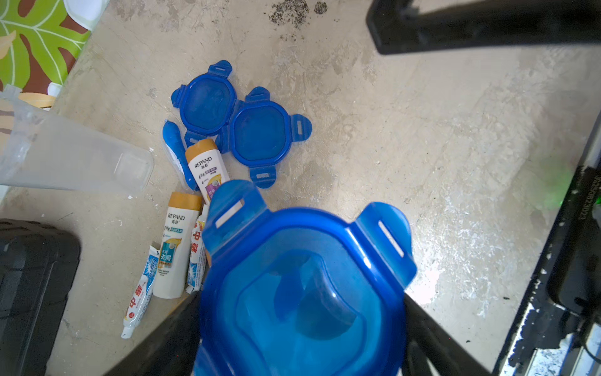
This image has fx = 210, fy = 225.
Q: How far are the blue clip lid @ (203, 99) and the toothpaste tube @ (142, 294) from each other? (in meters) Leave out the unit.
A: 0.252
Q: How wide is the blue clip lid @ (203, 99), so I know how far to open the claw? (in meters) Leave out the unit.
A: 0.086
